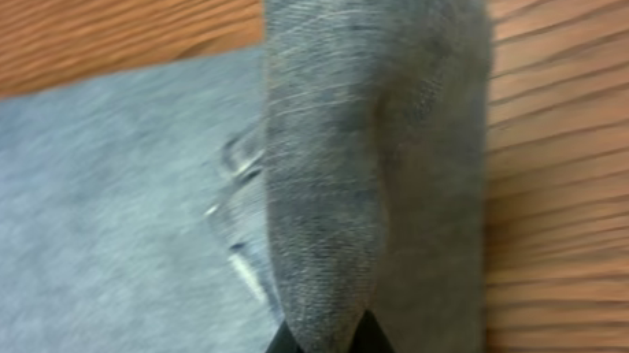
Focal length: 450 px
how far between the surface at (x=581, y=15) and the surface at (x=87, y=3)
Close to 0.219 m.
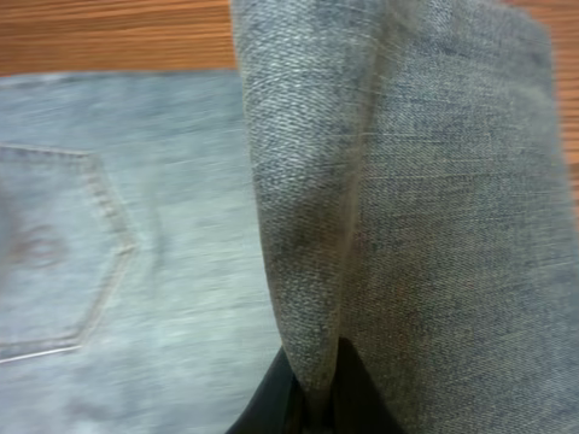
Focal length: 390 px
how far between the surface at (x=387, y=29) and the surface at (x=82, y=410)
Close to 0.267 m.
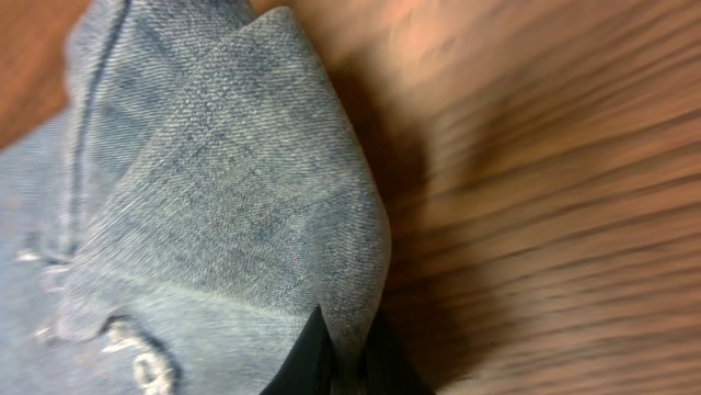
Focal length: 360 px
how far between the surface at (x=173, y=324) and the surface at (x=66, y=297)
Close to 0.078 m.
